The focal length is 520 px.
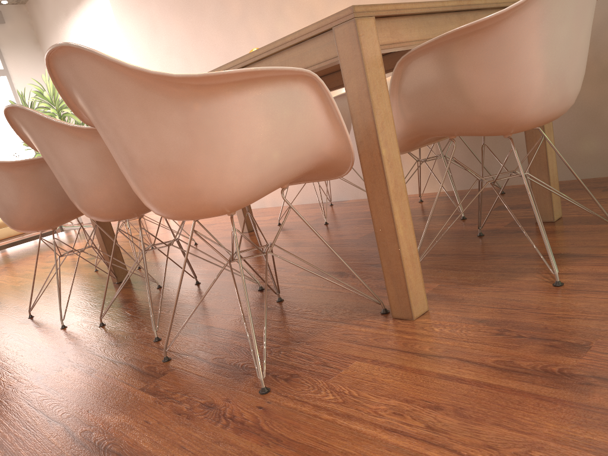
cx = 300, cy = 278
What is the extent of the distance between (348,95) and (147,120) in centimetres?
51

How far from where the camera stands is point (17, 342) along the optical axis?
224cm

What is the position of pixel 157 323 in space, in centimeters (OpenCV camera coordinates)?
(-55, 17, 201)

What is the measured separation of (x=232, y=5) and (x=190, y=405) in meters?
3.58

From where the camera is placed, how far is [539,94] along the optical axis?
139cm

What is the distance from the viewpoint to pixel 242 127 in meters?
1.17

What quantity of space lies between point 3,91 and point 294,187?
20.7 ft

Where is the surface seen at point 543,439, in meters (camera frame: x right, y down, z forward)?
(0.40, 0.26, 0.86)

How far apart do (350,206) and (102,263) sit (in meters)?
1.80

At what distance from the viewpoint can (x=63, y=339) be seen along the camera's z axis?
6.91ft

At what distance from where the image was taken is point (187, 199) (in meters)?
1.24

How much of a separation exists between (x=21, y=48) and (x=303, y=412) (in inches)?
361

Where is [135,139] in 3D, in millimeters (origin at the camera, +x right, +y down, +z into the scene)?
(-377, -319, 1196)

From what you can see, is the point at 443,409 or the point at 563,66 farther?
the point at 563,66

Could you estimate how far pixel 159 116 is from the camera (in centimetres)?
114

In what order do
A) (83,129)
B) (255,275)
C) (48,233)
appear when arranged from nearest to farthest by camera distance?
(83,129) < (255,275) < (48,233)

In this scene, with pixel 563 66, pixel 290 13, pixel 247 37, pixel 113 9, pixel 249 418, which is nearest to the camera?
pixel 249 418

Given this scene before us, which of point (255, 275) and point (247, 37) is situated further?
point (247, 37)

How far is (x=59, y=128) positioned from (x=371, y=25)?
40.3 inches

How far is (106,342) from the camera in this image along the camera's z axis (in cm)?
193

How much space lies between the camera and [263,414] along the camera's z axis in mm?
1155

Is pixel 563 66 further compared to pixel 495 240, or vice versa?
pixel 495 240

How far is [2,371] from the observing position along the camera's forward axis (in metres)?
1.91
